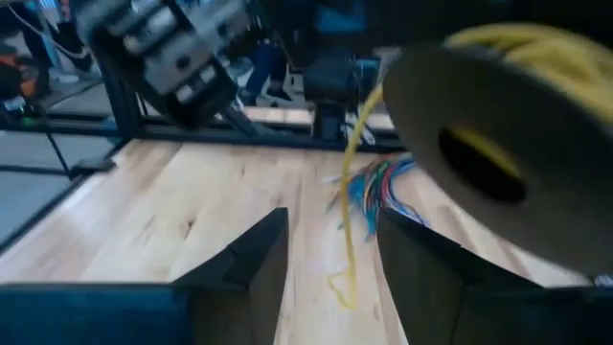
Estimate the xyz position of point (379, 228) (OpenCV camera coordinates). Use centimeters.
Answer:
(2.5, 2.0, 10.4)

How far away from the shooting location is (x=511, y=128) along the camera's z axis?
0.173 ft

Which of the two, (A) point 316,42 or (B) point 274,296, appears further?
(A) point 316,42

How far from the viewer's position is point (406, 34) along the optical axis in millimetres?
97

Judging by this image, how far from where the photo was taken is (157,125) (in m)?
0.57

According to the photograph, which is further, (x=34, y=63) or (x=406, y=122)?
(x=34, y=63)

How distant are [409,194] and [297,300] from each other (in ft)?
0.77

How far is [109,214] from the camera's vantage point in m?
0.39

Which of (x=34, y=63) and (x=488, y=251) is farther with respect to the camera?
(x=34, y=63)

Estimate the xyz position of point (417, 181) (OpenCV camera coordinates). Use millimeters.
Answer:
(170, 18, 474)

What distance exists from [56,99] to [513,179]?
10.947 feet

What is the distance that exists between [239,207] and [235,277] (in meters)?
0.36

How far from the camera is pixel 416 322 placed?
78 mm

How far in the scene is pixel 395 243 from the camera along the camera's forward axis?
0.09m

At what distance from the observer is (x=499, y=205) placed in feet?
0.22

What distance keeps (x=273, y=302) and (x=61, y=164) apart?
0.54 m

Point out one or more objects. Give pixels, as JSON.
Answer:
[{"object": "loose yellow strand", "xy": [346, 196]}]

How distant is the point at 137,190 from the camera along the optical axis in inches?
16.90
